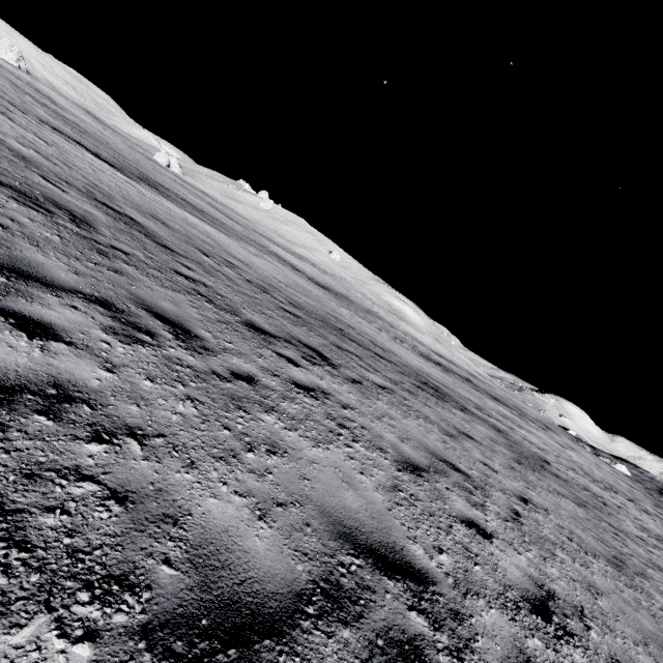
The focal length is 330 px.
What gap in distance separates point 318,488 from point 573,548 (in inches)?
251

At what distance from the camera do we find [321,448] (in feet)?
13.7

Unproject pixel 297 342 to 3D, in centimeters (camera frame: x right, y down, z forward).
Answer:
(-84, 27, 827)

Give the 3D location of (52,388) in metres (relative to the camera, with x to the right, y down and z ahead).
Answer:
(-2.10, 0.43, 2.49)

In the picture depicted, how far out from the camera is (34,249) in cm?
440

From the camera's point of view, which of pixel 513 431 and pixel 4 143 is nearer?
pixel 4 143

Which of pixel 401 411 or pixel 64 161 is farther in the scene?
pixel 64 161

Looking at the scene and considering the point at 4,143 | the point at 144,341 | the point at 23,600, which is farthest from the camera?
the point at 4,143

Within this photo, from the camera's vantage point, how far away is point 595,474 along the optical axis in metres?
24.5

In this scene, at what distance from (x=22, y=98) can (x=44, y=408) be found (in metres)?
36.0

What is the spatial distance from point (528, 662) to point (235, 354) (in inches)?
186

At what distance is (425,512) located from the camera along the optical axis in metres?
4.25

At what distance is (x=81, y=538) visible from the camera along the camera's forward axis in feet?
5.66

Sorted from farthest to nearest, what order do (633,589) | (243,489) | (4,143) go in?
(4,143)
(633,589)
(243,489)

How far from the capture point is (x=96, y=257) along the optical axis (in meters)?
5.48

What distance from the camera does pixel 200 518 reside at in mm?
2256

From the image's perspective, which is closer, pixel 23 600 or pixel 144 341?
pixel 23 600

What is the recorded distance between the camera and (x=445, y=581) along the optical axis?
3.23 m

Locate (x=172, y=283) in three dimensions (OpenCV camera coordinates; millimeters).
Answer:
(-3169, -960, 6605)

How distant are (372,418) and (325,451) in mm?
2423

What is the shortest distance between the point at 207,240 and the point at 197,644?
51.1 ft

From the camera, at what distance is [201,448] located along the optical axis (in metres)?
2.89

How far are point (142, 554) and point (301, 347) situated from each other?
20.6ft
